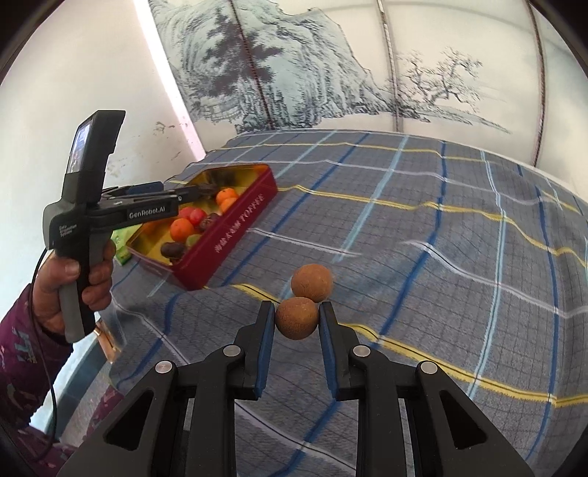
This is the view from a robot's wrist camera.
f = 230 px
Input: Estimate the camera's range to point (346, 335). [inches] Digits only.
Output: 3.4
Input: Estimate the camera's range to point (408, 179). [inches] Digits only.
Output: 13.2
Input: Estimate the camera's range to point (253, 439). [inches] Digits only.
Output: 4.7
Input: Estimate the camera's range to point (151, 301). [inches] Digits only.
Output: 8.7
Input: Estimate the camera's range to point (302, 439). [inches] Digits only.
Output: 4.7
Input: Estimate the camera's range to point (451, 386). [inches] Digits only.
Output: 2.0
